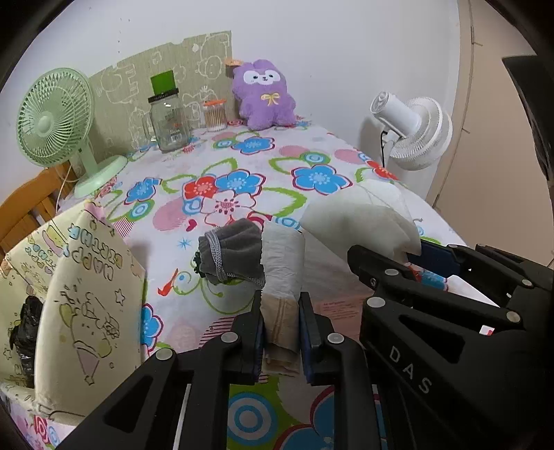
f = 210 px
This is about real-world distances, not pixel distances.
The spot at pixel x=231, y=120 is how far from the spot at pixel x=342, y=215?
That's roughly 54.1 cm.
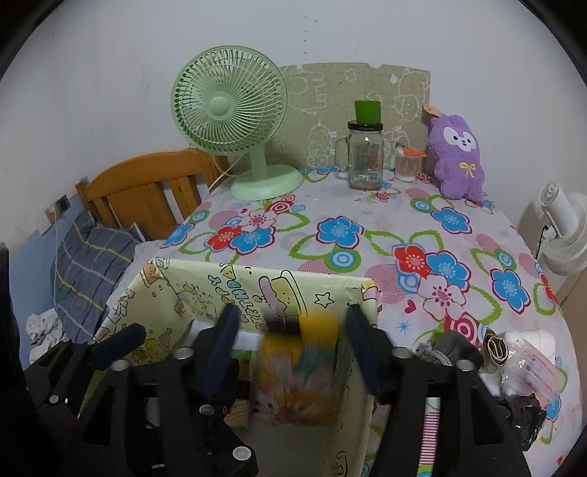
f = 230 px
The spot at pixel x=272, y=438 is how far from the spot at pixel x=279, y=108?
That's roughly 44.1 cm.
